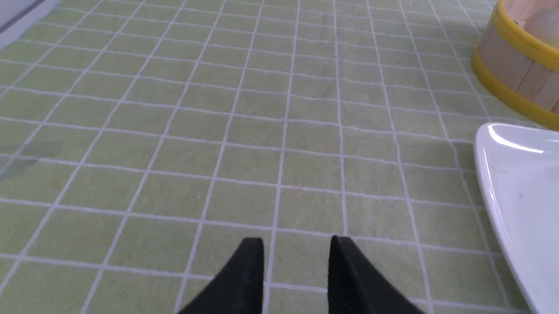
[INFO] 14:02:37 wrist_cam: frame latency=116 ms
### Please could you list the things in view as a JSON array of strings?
["black gripper fingers", "greenish tiled surface with pale lines", "white dish-like object", "round tan and yellow object"]

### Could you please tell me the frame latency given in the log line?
116 ms

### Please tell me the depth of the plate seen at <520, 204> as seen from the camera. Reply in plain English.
Seen from the camera, the plate seen at <520, 204> lies at a depth of 30 centimetres.

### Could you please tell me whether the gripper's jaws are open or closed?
The gripper's jaws are open, with a gap between them.

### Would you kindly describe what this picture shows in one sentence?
Two dark gripper fingers reach in over a greenish tiled surface with pale grid lines, with a white dish-like object and a round tan and yellow object partly visible at the right edge.

